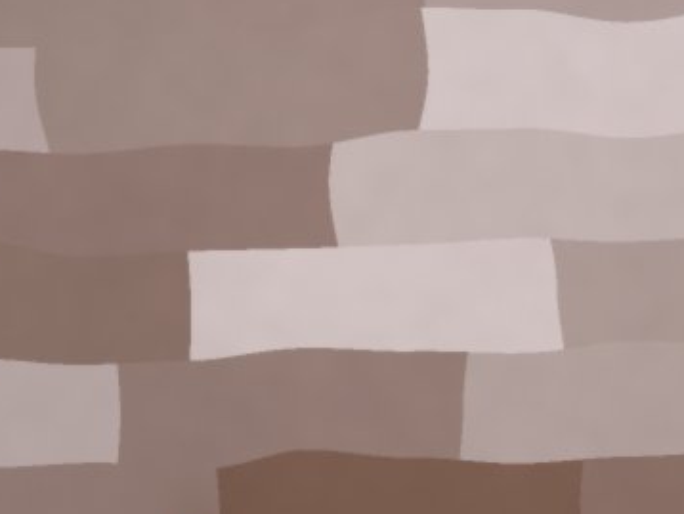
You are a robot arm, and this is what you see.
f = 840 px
The 3D distance between the point at <635, 232> and the point at <675, 484> comes to 4.1 centimeters.
Along the camera's viewing axis, the point at <675, 484> is 14.0 centimeters out.
Along the camera's viewing axis, the point at <375, 348> is 13.4 centimeters out.
Measured from the camera, the point at <635, 232> is 13.7 centimeters away.
